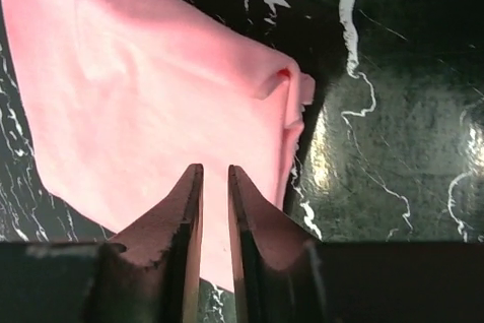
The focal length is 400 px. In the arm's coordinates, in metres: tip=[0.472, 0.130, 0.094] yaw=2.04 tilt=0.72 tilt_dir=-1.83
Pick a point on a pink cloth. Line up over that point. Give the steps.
Pink cloth: at (139, 89)
Spot straight below the gripper: (279, 120)
Gap right in the picture ≈ -0.089 m
Gap up in the picture ≈ 0.000 m
Picture right, in the arm's axes = (cos(yaw), sin(yaw)) = (cos(2.04), sin(2.04)) = (-0.452, 0.892)
Picture up, in the arm's axes = (-sin(yaw), cos(yaw)) = (-0.892, -0.452)
Move = gap right × picture right + gap up × picture up = -0.089 × (-0.452, 0.892) + 0.000 × (-0.892, -0.452) = (0.040, -0.079) m
New position = tip + move = (0.472, 0.130) + (0.040, -0.079) = (0.512, 0.051) m
Distance to move = √(0.040² + (-0.079)²) = 0.089 m
Lined up to begin with (within 0.02 m)? 0.089 ≥ 0.02, so no
